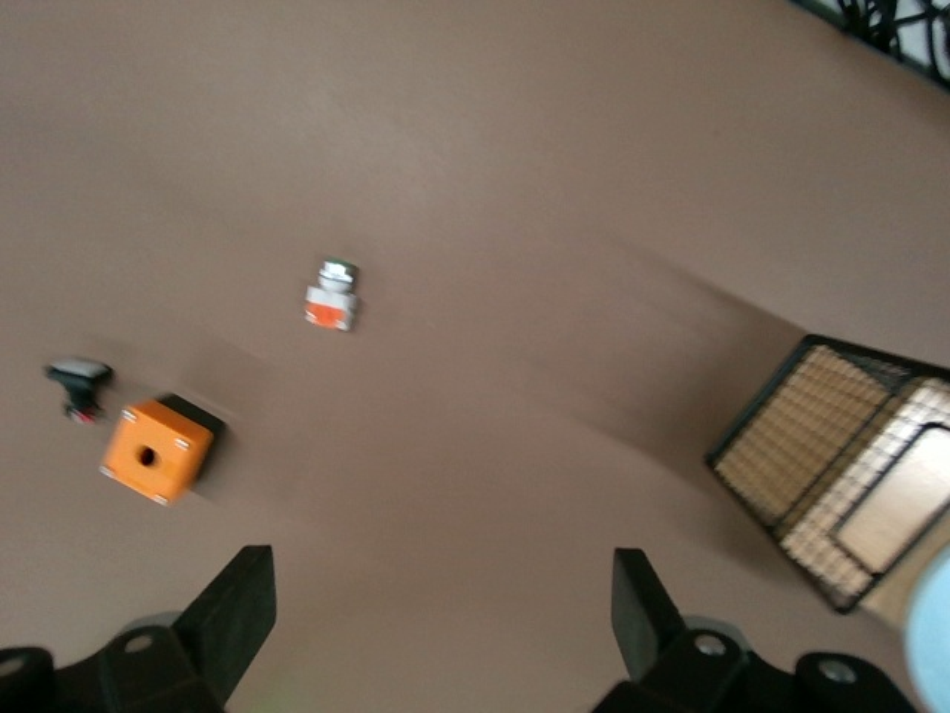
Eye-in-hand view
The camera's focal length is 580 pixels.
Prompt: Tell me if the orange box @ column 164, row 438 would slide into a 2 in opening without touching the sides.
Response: No

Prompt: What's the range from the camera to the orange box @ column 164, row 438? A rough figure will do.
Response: Somewhere near 55 cm.

